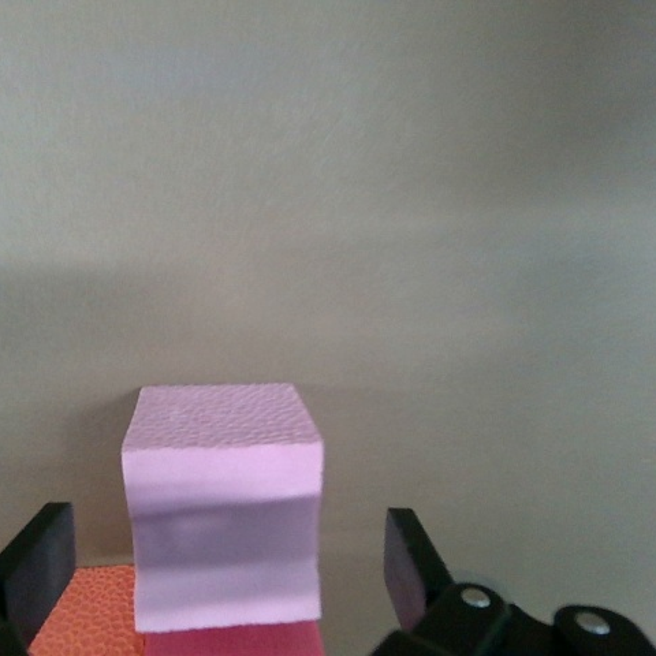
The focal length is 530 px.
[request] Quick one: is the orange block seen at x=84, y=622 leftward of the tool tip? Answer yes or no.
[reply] yes
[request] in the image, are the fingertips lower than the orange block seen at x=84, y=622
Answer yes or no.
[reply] No.
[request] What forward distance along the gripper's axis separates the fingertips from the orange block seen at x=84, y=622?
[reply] 2.4 cm.
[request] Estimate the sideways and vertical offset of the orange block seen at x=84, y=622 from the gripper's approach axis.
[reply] Left by 5.6 cm; down by 4.6 cm.
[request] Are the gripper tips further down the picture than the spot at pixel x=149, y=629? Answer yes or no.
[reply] No.
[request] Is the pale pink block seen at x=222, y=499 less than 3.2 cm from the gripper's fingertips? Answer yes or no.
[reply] yes
